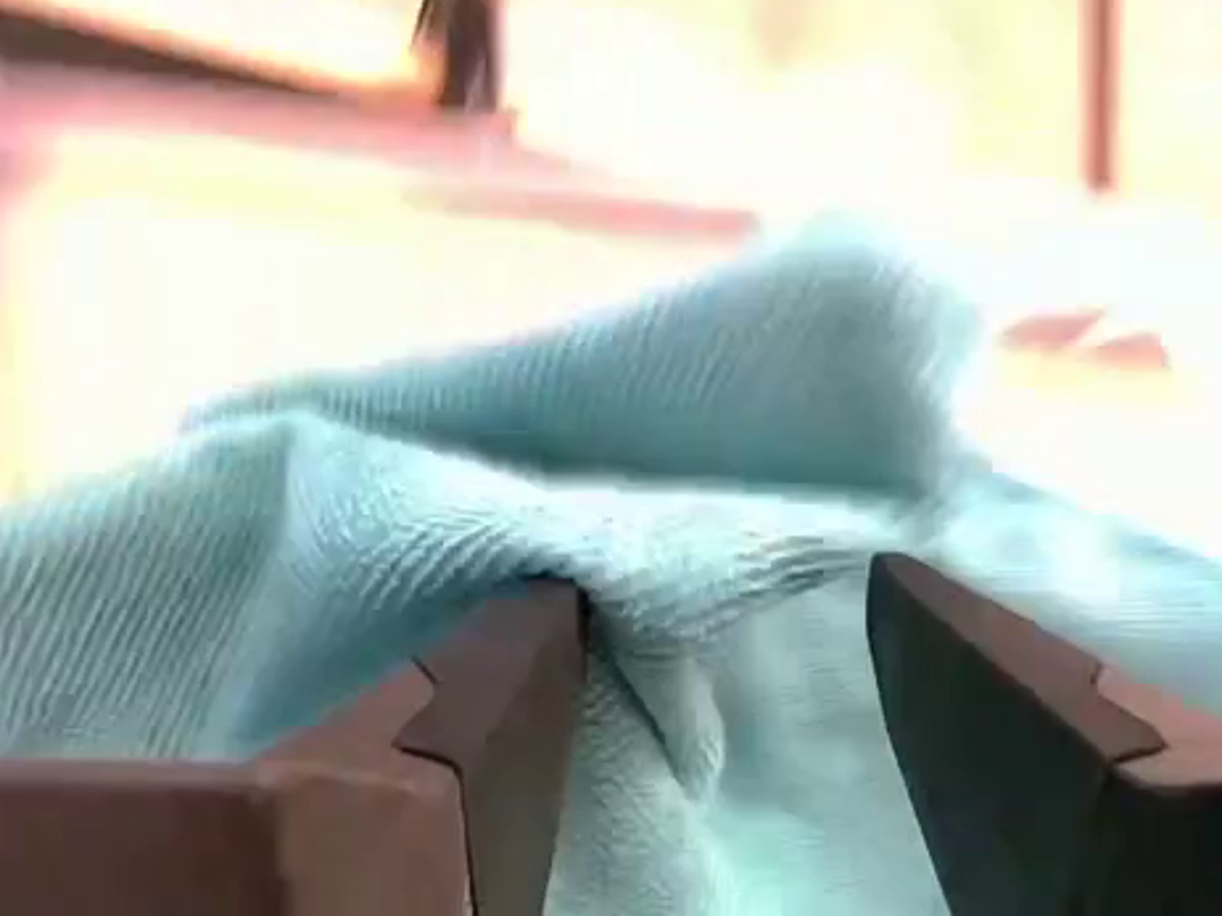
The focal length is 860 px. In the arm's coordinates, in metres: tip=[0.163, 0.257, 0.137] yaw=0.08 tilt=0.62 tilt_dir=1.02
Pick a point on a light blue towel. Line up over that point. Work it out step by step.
Light blue towel: pixel (682, 452)
Going straight down, the gripper lands at: (738, 597)
Gap right in the image ≈ 0.000 m
Gap up in the image ≈ 0.021 m
Image right, in the arm's axes = (cos(yaw), sin(yaw)) = (cos(0.08), sin(0.08)) = (0.997, 0.080)
Image up, in the arm's axes = (-sin(yaw), cos(yaw)) = (-0.080, 0.997)
Move = gap right × image right + gap up × image up = 0.000 × (0.997, 0.080) + 0.021 × (-0.080, 0.997) = (-0.002, 0.021) m
Target = tip + move = (0.163, 0.257) + (-0.002, 0.021) = (0.161, 0.278) m
Distance to move = √((-0.002)² + 0.021²) = 0.021 m
Lined up before moving (within 0.02 m)? 0.021 ≥ 0.02, so no
